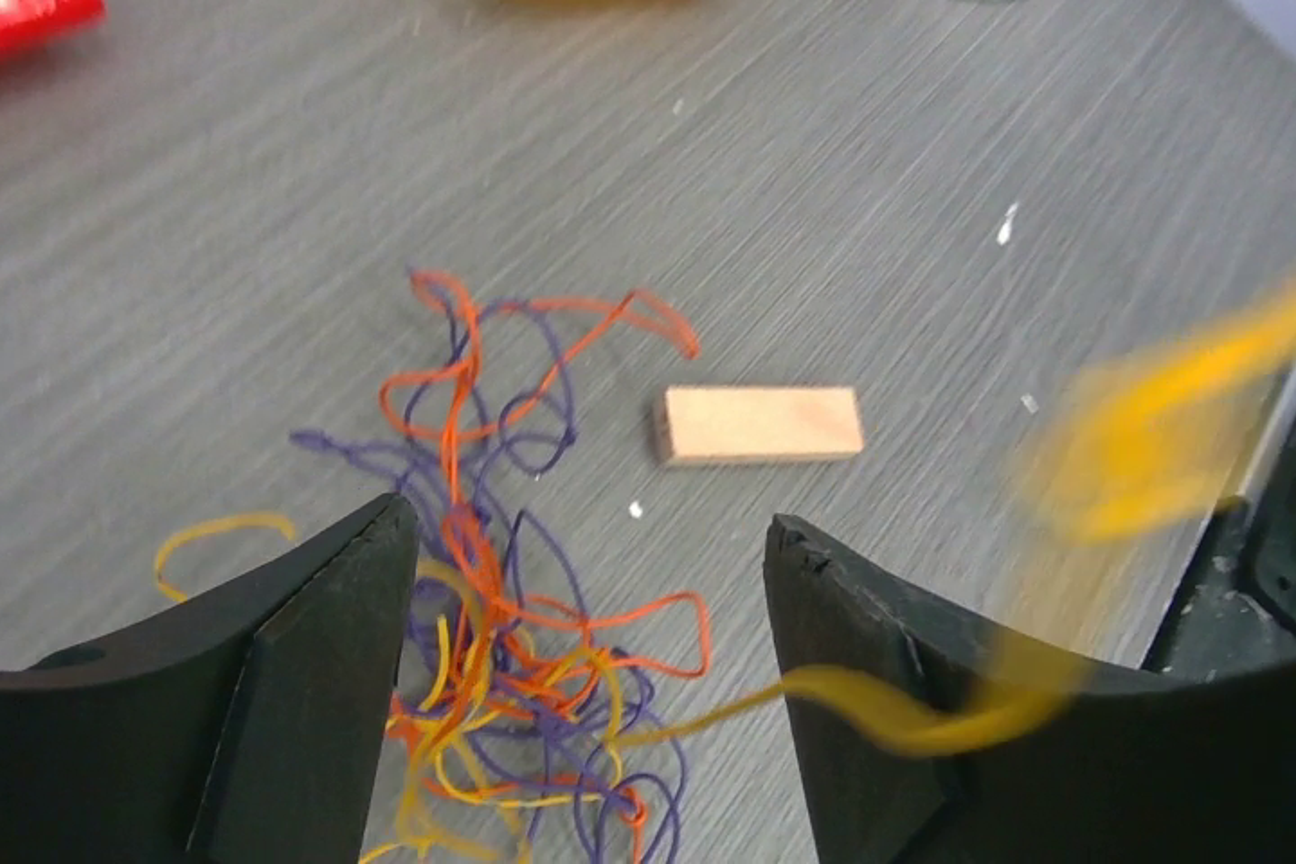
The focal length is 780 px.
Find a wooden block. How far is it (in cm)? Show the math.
Position in the image: (724, 423)
Edges: (759, 387), (759, 461)
Size in the image = 461 − 387 = 74 px
Actual size ≈ 2.7 cm
Distance = focal length × actual size ÷ size in the image = 780 × 2.7 ÷ 74 = 28.5 cm
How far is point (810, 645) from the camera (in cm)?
11.8
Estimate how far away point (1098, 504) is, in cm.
32.4
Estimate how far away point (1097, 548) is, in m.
0.317
